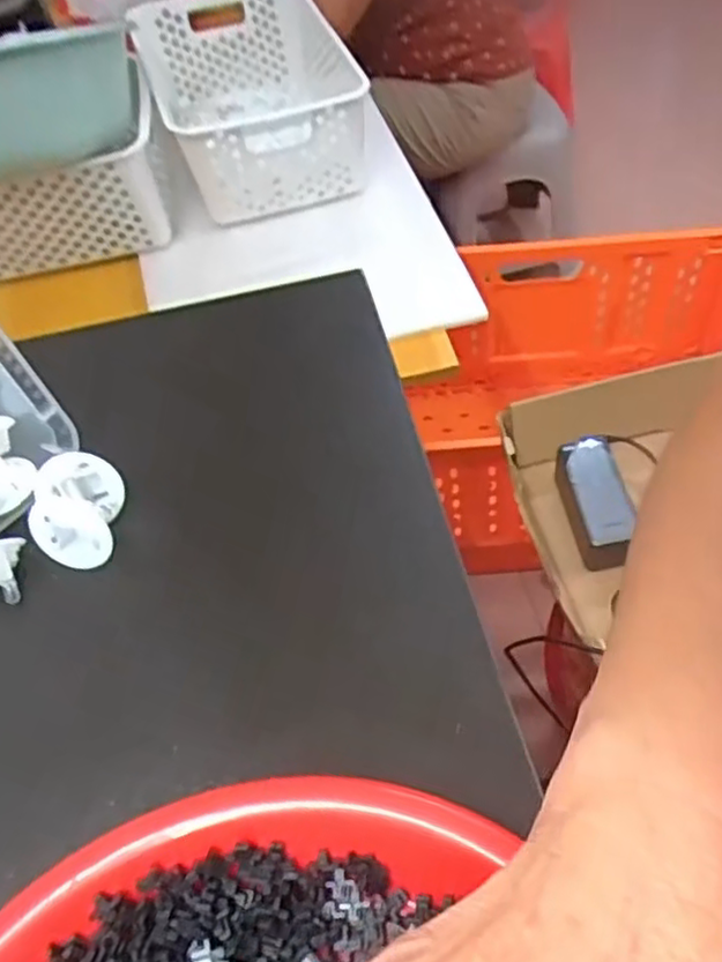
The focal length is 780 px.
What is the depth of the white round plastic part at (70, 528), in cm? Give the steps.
Edge pixels: (29, 532), (112, 533)
Physical span ≈ 3.4 cm
Span in pixels = √((112 − 29)² + (533 − 532)²) = 83 px
Distance from the camera = focal length × physical span ÷ span in pixels = 780 × 3.4 ÷ 83 = 32.0 cm
